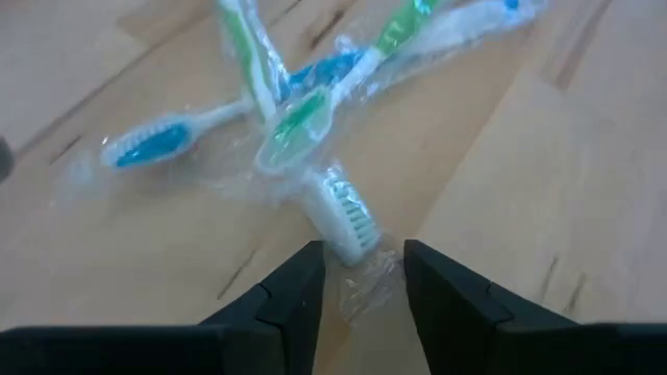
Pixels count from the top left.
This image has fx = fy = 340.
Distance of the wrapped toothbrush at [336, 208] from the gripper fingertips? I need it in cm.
1.7
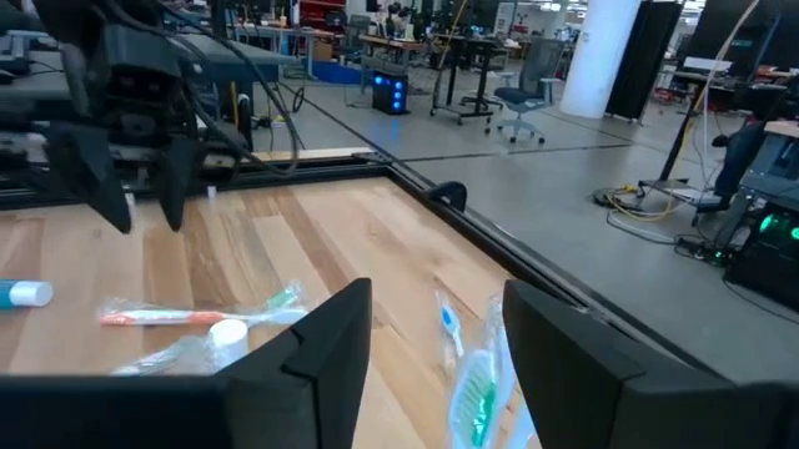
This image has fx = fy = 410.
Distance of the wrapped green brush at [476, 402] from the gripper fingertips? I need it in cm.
4.8
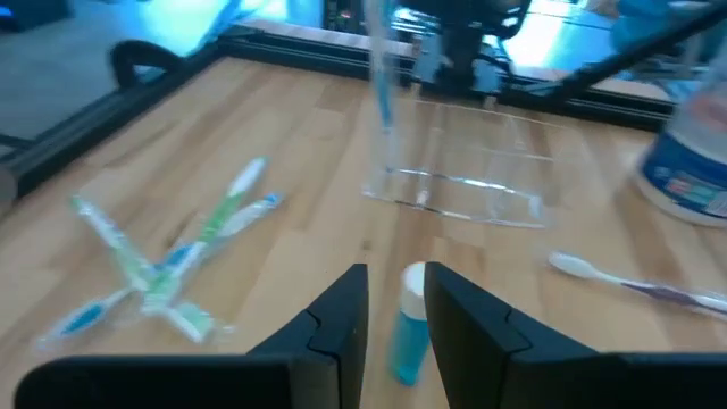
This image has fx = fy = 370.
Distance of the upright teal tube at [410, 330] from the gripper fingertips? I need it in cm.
9.8
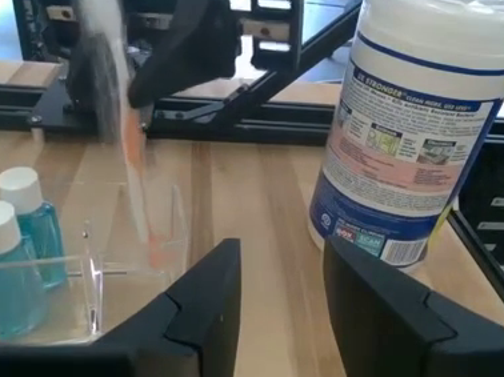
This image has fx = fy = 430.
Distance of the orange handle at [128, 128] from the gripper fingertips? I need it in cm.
14.3
